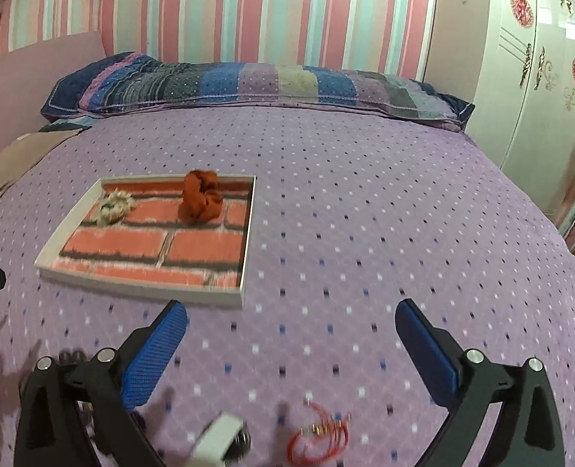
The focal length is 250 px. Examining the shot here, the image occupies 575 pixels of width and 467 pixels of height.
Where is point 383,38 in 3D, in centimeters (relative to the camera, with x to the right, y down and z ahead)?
(61.6, -124.5, 119.3)

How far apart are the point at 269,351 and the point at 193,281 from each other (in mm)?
129

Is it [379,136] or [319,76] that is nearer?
[379,136]

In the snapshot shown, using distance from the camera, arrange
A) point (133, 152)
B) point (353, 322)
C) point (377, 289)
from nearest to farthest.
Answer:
point (353, 322) → point (377, 289) → point (133, 152)

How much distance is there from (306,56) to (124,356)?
66.98 inches

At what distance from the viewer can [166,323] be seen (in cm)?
9.2

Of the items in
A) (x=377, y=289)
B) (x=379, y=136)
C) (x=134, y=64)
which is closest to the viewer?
(x=377, y=289)

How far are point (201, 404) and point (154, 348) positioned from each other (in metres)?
0.16

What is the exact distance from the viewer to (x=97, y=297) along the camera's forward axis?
10.04 inches

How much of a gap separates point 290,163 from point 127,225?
1.169 feet

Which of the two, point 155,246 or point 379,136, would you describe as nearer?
point 155,246

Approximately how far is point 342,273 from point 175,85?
40.75 inches

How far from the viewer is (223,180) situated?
0.43 m

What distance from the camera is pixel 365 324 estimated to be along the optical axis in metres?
0.27

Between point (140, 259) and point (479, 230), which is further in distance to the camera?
point (479, 230)

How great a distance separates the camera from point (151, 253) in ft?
1.06

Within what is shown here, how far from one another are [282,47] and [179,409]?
1.71 m

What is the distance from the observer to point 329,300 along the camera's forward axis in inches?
11.64

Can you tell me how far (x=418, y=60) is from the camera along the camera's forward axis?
1.26 metres

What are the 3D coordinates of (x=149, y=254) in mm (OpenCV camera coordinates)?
(-194, 29, 322)

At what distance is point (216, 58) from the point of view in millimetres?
1296

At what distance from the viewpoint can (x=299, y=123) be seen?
79.1 cm

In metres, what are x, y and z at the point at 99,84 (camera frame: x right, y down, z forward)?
(-0.967, -0.760, 0.868)
